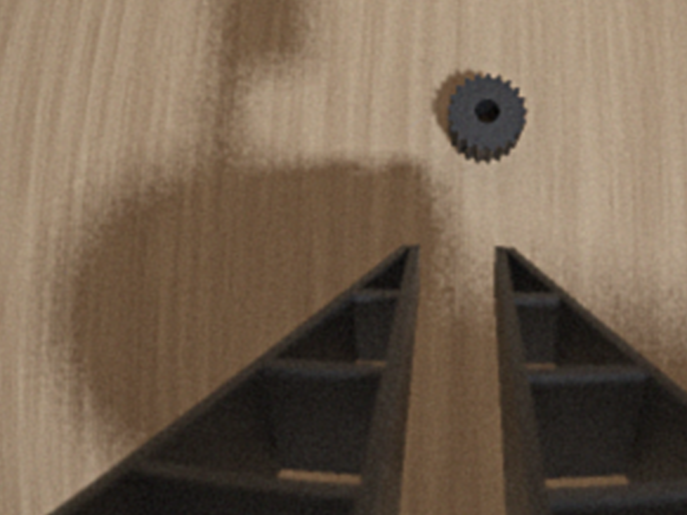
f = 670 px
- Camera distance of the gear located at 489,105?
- Roughly 0.203m from the viewpoint.
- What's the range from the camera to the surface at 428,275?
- Maybe 0.218m.
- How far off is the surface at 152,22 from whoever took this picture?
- 0.239m or so.
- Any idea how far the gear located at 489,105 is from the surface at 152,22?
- Close to 0.132m.
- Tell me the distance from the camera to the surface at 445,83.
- That's 0.221m.
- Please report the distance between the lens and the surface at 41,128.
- Its depth is about 0.244m.
